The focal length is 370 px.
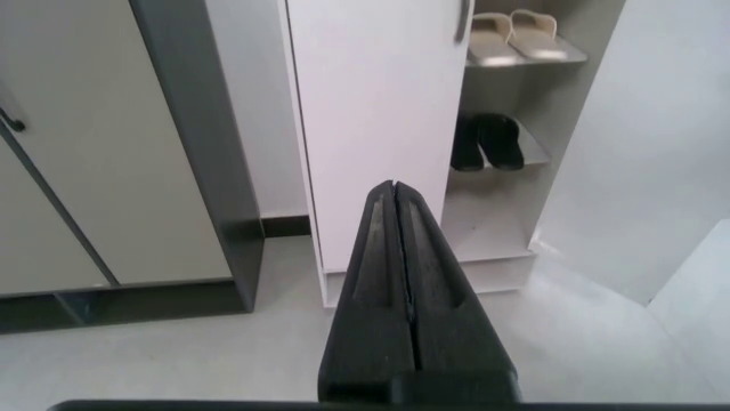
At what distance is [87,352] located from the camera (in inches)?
34.94

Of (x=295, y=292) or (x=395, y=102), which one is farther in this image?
(x=295, y=292)

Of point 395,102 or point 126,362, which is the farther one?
point 126,362

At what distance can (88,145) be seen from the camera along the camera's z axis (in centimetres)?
59.7

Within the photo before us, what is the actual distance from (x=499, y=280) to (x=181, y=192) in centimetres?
77.3

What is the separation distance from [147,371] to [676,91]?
3.719ft

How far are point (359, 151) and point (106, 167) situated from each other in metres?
0.423

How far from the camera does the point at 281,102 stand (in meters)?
0.874

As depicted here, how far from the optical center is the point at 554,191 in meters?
0.753

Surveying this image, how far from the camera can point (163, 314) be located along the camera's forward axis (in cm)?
92.4

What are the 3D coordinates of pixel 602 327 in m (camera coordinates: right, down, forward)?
(0.580, 0.287, 0.907)

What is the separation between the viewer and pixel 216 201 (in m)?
0.715

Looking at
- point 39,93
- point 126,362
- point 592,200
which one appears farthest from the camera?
point 126,362

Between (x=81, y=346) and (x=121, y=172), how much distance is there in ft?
1.770

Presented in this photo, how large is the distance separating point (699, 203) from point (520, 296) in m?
0.458

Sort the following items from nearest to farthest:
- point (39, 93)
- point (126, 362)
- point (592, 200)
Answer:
1. point (39, 93)
2. point (592, 200)
3. point (126, 362)

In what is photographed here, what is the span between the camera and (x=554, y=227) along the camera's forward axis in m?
0.800

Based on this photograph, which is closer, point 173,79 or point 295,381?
point 173,79

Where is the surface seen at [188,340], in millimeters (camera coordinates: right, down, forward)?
(-418, 317, 901)

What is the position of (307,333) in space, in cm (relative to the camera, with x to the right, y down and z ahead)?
(-13.5, 30.2, 90.9)

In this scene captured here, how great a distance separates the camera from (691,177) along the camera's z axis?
58.7 centimetres

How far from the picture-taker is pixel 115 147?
602mm

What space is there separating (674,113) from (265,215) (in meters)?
0.936
